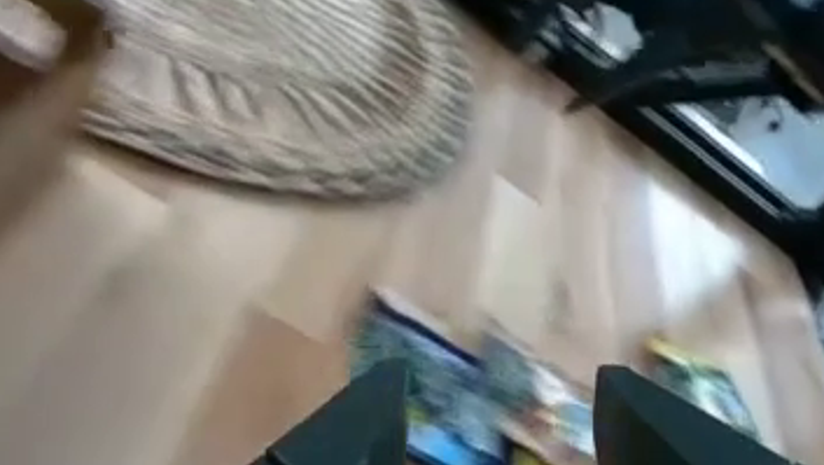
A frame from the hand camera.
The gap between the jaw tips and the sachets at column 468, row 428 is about 185 millimetres.
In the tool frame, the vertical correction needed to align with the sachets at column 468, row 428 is 100 millimetres down.
